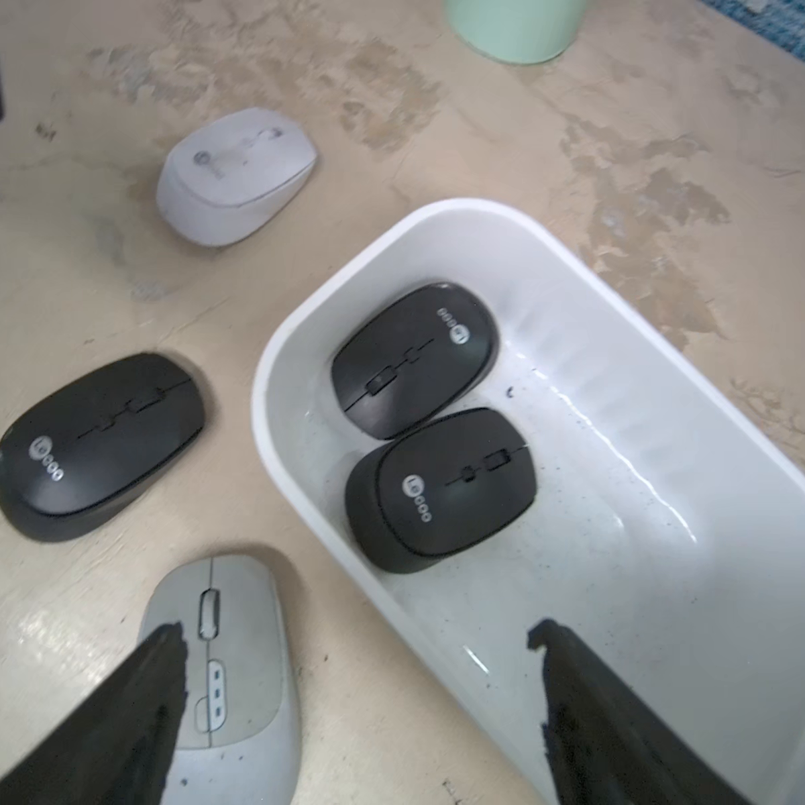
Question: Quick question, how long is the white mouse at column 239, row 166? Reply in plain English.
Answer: I'd say 3.8 inches.

